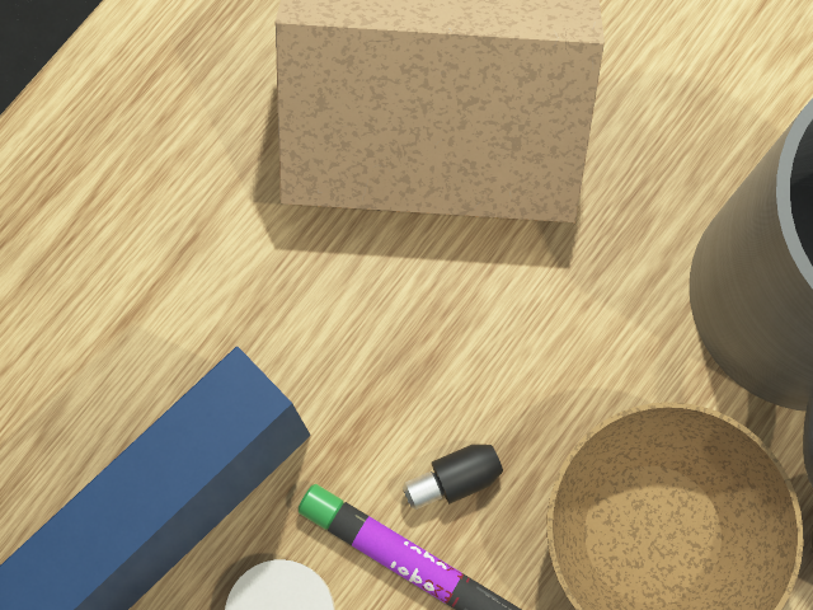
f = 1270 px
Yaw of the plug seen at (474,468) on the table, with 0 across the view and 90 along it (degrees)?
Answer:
roughly 23 deg
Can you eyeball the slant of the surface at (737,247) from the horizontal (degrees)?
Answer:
roughly 90 deg
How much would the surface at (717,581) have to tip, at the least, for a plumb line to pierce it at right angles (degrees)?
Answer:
roughly 54 deg
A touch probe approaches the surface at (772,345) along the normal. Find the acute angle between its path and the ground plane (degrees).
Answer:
roughly 0 deg
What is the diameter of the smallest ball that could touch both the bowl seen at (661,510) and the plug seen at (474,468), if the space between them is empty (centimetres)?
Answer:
roughly 2.5 cm
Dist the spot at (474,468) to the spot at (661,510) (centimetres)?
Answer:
roughly 7.6 cm
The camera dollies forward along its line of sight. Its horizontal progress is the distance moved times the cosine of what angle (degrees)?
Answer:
roughly 77 deg
